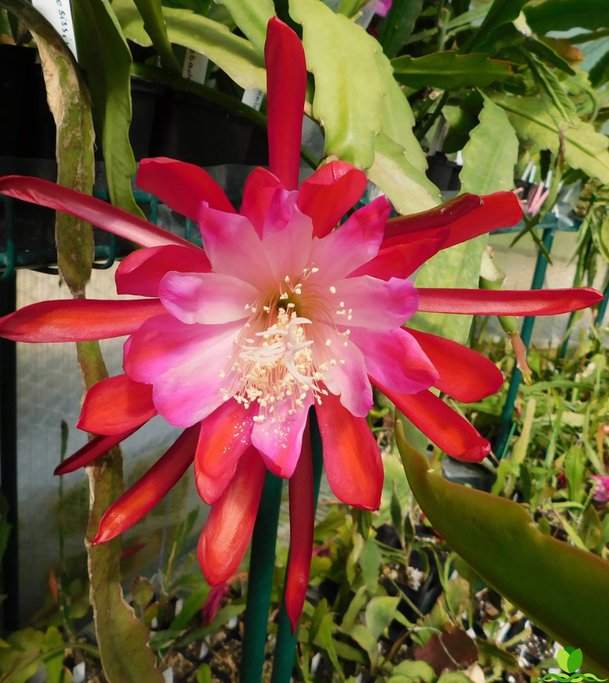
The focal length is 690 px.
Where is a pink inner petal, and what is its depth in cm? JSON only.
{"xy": [206, 297], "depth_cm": 20.7}
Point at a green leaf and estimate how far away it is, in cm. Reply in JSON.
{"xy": [477, 180], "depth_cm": 29.5}
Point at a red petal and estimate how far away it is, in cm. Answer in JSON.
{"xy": [300, 531], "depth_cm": 23.8}
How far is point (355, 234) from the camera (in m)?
0.196
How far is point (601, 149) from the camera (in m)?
0.369
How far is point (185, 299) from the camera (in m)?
0.200
